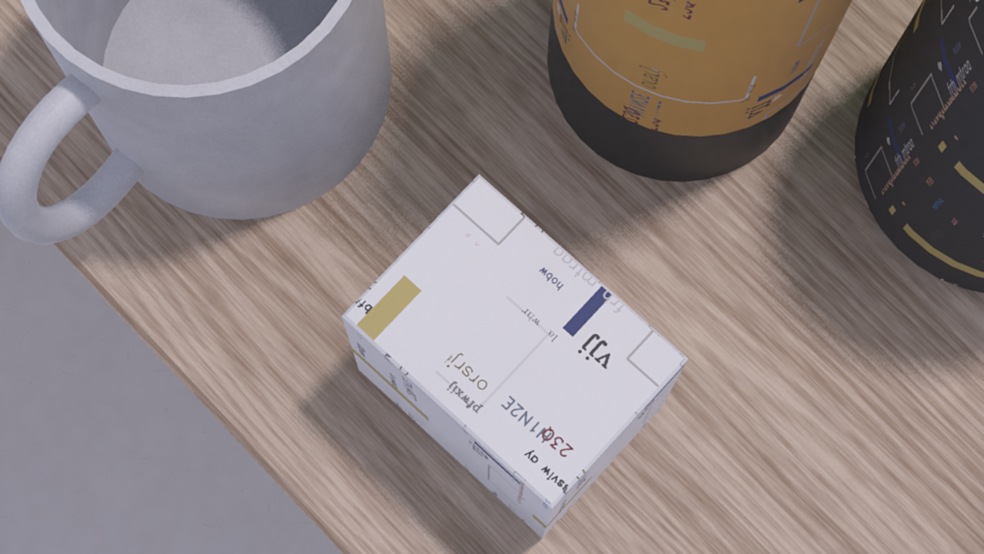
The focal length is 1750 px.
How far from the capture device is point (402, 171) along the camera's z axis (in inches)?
19.88

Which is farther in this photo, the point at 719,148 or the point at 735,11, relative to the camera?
the point at 719,148

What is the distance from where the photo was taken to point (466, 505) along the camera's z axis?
1.578 feet

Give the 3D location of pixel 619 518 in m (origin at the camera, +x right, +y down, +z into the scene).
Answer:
(0.035, 0.066, 0.480)

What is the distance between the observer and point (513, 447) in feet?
1.372

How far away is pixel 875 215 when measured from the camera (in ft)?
1.624

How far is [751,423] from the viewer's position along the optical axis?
1.598 feet

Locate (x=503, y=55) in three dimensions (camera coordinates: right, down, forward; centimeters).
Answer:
(0.4, -6.5, 51.4)

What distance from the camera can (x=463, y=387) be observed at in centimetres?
42.2

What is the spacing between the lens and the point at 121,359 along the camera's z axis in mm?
1429

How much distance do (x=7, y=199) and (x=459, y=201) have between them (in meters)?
0.110

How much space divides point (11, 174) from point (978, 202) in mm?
236

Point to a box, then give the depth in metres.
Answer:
(511, 355), 0.424 metres

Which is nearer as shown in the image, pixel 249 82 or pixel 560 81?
pixel 249 82

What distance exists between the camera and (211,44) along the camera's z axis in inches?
20.09

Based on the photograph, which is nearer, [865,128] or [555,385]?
[555,385]

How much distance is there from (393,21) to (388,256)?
0.072m

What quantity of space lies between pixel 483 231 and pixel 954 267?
0.450 feet
